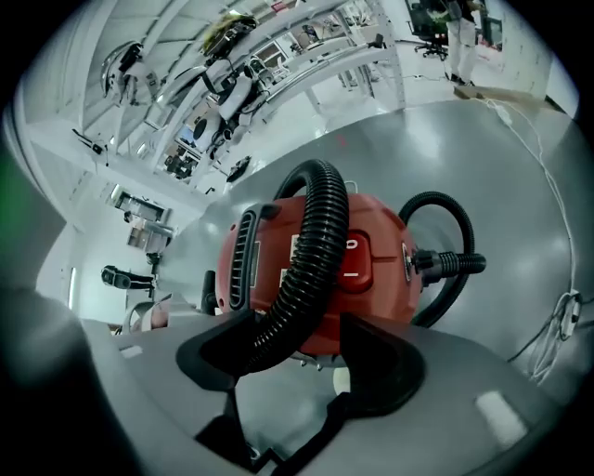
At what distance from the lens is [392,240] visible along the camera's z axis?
0.371 feet

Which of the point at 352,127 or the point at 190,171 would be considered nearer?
the point at 352,127

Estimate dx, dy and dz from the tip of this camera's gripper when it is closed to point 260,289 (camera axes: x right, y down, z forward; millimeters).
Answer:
(-34, 3, 51)

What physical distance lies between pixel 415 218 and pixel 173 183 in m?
1.916

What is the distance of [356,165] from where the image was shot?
0.622 meters

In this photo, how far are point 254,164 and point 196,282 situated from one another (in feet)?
4.530

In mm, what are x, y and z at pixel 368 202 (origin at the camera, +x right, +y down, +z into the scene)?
(76, -41, 133)

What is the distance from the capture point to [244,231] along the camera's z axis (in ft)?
0.463

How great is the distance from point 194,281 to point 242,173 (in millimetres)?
1296

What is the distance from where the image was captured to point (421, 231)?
0.409m

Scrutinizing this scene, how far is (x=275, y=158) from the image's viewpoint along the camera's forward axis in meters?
1.207

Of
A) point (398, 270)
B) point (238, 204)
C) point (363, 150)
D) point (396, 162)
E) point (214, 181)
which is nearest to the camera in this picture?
point (398, 270)

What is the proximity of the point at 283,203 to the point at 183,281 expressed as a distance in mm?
1940

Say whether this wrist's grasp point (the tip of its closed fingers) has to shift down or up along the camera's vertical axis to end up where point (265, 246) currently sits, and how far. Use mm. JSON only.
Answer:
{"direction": "up", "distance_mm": 47}

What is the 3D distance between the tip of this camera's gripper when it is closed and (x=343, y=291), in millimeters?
50

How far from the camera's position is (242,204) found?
106.0cm

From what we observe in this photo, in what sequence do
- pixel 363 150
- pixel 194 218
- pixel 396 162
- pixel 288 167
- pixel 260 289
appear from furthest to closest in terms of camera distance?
1. pixel 194 218
2. pixel 288 167
3. pixel 363 150
4. pixel 396 162
5. pixel 260 289

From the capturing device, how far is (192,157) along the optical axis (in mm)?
3704

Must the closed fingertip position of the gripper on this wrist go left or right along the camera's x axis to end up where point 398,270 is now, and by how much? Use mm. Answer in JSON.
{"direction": "right", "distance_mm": 97}

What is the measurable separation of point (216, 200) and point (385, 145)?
61.45 inches

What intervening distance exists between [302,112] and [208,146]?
129.5cm

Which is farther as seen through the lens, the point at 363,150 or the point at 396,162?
the point at 363,150

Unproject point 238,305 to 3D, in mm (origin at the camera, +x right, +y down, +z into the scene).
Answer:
(-51, 57, 114)

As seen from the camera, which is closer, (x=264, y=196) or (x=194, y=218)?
(x=264, y=196)

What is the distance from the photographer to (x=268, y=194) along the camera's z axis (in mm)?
910

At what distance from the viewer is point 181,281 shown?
1474 millimetres

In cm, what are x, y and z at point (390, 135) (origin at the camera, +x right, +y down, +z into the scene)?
(50.1, -56.4, 55.5)
